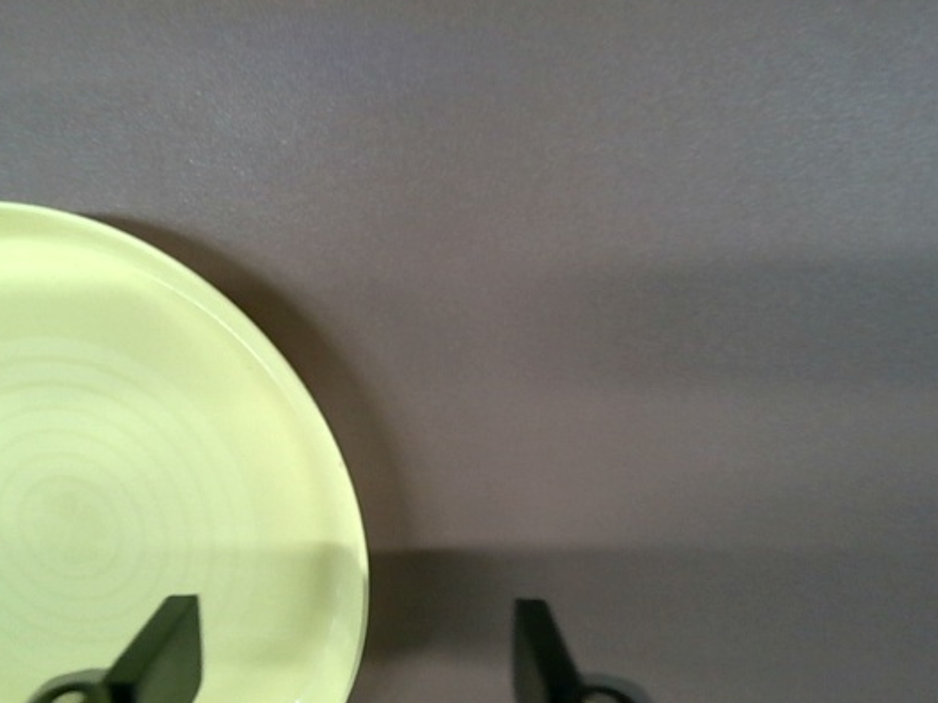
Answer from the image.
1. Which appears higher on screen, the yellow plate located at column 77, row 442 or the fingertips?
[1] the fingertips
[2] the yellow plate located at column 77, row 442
[2]
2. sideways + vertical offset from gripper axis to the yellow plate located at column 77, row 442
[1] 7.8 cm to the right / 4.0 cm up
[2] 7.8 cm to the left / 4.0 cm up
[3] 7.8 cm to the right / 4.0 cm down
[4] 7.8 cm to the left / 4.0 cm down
[2]
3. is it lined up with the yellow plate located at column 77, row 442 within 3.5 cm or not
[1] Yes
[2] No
[2]
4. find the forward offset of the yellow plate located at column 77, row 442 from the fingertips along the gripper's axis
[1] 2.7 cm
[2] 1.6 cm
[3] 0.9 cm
[1]
